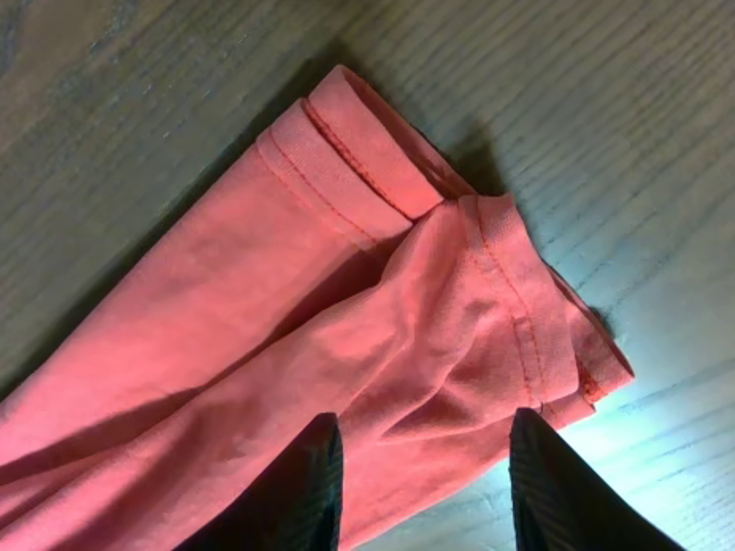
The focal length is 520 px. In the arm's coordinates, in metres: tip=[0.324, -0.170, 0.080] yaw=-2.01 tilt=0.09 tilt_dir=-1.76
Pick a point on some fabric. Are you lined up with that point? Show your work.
Fabric: pixel (348, 291)
Spot straight below the gripper: (403, 278)
Gap right in the picture ≈ -0.019 m
Gap up in the picture ≈ -0.011 m
Picture right, in the arm's axes = (cos(yaw), sin(yaw)) = (cos(-2.01), sin(-2.01)) = (-0.425, -0.905)
Picture up, in the arm's axes = (-sin(yaw), cos(yaw)) = (0.905, -0.425)
Move = gap right × picture right + gap up × picture up = -0.019 × (-0.425, -0.905) + (-0.011) × (0.905, -0.425) = (-0.002, 0.022) m
Target = tip + move = (0.324, -0.170) + (-0.002, 0.022) = (0.322, -0.148) m
Length of the move = √((-0.002)² + 0.022²) = 0.022 m
Lined up (within 0.02 m)? 0.022 ≥ 0.02, so no
